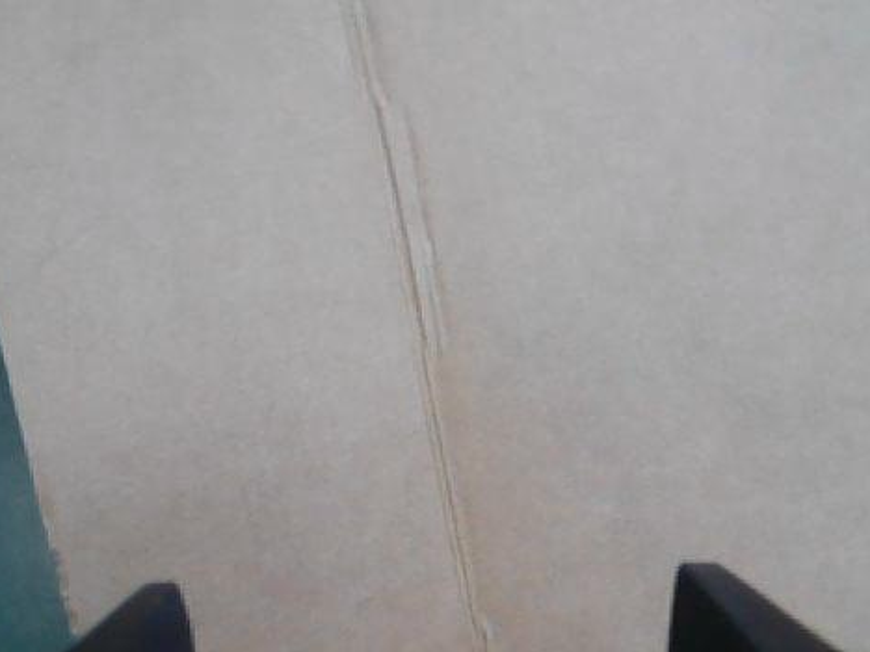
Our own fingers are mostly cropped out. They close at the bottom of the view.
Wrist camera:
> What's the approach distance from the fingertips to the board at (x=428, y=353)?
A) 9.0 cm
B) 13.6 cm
B
